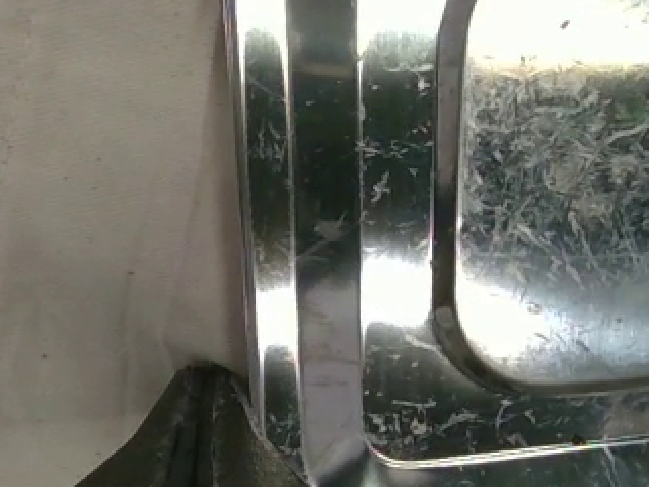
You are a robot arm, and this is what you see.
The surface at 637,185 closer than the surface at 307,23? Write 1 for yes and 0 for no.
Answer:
0
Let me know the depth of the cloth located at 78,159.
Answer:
5.1 in
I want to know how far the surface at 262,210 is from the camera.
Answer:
5.2 in
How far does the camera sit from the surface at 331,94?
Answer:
5.0 in
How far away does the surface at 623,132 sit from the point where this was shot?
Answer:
5.6 in
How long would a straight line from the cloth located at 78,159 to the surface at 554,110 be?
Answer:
3.2 in
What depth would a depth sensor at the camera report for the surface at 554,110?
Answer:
5.4 in
